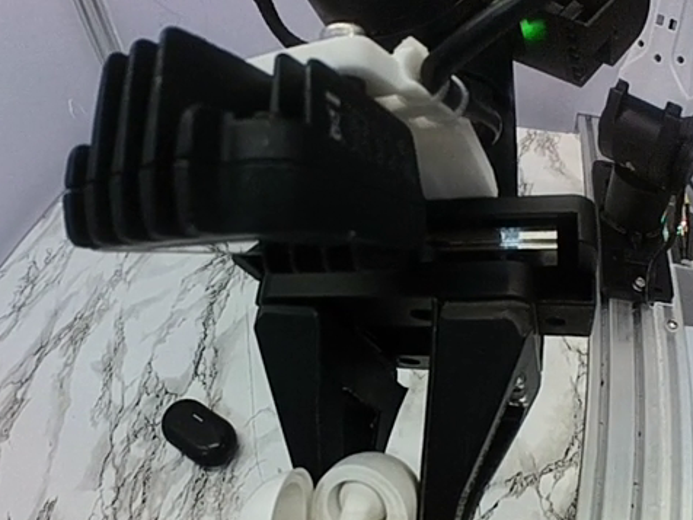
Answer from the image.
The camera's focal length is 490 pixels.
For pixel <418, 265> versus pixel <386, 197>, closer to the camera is pixel <386, 197>.
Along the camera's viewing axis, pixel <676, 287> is 37.6 cm out.
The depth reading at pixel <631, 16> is 14.9 cm.
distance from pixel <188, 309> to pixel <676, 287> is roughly 45.3 cm
